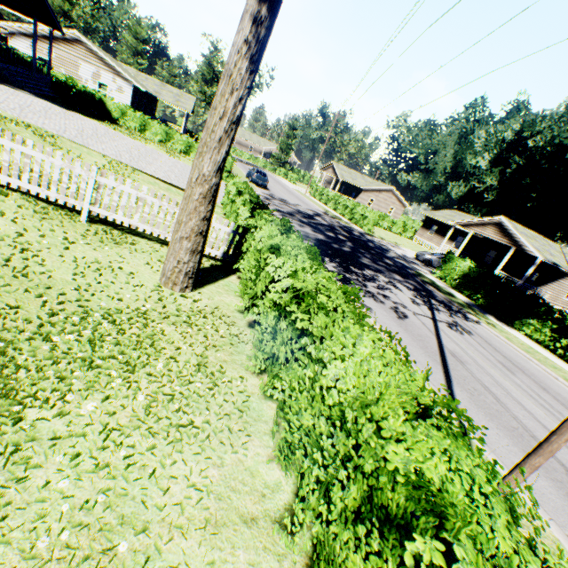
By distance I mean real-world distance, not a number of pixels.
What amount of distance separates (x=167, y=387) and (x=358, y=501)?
297 centimetres

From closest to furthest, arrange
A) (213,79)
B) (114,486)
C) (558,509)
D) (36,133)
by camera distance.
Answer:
1. (114,486)
2. (558,509)
3. (36,133)
4. (213,79)

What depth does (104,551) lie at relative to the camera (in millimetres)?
2480

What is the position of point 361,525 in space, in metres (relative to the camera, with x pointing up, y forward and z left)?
(-1.85, 2.17, -0.59)

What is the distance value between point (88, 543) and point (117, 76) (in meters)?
38.4

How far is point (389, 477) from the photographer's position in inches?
87.8

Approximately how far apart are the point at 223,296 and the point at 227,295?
6.1 inches

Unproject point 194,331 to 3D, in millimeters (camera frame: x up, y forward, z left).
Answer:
(-942, 5633, 1769)

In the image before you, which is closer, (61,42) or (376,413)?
(376,413)

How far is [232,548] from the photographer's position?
2.87 m

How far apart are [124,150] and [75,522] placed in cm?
1892

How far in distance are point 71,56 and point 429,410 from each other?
40325 millimetres

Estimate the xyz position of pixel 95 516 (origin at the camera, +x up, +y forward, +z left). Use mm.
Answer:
(-2209, 2703, 1795)

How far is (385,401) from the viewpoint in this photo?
2.50 meters

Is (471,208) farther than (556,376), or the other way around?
(471,208)

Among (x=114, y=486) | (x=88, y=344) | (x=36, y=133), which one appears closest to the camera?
(x=114, y=486)

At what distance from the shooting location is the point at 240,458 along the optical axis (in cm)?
373

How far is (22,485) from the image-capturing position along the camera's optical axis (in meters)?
2.66

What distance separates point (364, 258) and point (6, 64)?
28149mm

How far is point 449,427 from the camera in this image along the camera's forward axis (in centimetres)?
274

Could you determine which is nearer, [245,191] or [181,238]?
[181,238]

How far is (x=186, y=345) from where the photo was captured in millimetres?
5117

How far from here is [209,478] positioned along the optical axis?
11.0ft
